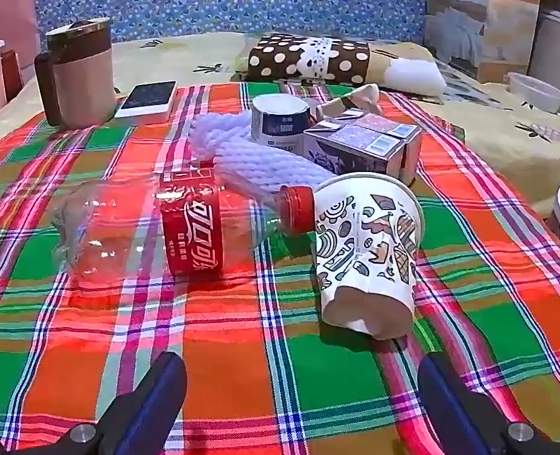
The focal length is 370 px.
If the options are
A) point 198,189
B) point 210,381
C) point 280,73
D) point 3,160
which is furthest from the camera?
point 280,73

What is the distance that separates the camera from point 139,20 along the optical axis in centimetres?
123.2

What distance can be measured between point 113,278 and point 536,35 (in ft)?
5.482

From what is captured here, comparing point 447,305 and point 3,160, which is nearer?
point 447,305

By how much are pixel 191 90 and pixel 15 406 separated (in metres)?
0.468

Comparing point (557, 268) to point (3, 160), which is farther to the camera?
point (3, 160)

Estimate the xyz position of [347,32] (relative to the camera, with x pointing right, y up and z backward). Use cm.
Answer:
(27.0, 82.8, -139.8)

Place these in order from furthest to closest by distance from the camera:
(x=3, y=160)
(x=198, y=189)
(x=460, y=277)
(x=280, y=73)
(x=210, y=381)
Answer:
(x=280, y=73) > (x=3, y=160) > (x=460, y=277) > (x=198, y=189) > (x=210, y=381)

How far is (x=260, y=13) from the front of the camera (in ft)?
4.290

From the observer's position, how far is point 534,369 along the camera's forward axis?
0.527 feet

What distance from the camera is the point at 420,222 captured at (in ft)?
0.691

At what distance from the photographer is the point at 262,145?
30.3 centimetres

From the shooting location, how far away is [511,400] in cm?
14.6

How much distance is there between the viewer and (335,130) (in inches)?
10.99

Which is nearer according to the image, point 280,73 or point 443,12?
point 280,73

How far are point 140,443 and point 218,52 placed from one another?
48.55 inches

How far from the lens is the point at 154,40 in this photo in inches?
49.28

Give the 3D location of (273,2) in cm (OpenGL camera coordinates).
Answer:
(-3.9, 89.6, -128.7)

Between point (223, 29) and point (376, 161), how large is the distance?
1.342 m

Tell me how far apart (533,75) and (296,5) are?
1.008m

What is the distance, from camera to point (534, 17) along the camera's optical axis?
1.013 m

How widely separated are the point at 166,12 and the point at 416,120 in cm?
124.0

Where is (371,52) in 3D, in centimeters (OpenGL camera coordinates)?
(21.2, 42.8, -81.0)
